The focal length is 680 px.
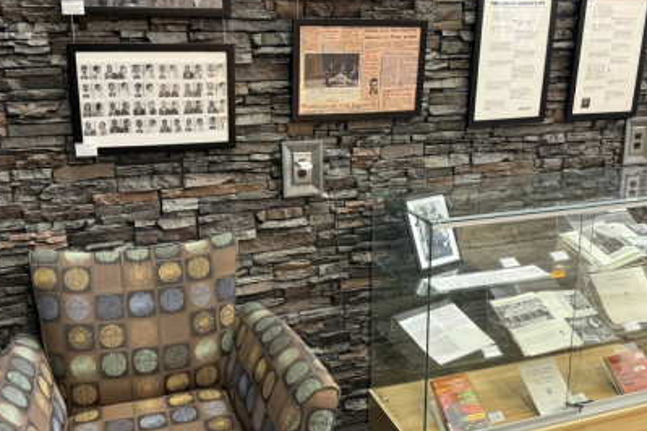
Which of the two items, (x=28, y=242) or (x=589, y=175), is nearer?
(x=28, y=242)

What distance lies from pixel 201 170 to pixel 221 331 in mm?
530

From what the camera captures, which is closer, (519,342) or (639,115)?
(519,342)

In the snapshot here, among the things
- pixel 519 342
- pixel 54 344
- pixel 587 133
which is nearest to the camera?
pixel 54 344

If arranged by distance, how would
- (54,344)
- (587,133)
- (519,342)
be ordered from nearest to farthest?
1. (54,344)
2. (519,342)
3. (587,133)

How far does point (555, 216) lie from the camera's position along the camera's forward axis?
218 centimetres

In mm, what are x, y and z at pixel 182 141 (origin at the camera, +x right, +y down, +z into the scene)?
(-452, -237, 2188)

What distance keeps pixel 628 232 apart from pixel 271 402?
1.39 metres

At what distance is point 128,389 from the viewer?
2044 millimetres

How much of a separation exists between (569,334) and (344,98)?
1122mm

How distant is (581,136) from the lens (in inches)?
108

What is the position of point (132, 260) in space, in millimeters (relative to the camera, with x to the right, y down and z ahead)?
(-573, 133, 2060)

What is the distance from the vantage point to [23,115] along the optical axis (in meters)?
2.02

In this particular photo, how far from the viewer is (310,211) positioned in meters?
2.42

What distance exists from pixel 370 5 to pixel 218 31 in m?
0.53

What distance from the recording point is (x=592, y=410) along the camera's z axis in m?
2.42

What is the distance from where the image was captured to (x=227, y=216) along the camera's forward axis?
7.61 ft

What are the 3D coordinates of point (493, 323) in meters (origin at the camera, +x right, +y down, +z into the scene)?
(0.57, 0.36, 2.31)

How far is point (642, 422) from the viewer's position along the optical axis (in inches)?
98.9

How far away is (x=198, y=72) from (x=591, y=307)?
1.55m

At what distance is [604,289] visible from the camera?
237 centimetres

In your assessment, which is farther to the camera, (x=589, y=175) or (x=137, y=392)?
(x=589, y=175)

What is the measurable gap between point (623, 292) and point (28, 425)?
76.1 inches
